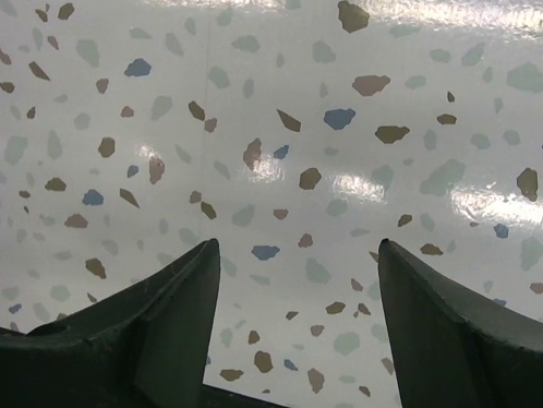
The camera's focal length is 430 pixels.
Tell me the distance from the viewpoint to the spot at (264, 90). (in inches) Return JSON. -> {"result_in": 10.3}
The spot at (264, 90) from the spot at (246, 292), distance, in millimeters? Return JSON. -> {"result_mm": 140}
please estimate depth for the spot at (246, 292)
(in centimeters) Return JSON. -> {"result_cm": 30.7}
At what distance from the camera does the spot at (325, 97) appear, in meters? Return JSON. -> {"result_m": 0.253}
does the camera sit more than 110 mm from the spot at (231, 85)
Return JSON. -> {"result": true}
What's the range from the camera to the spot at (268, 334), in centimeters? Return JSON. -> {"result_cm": 31.2}
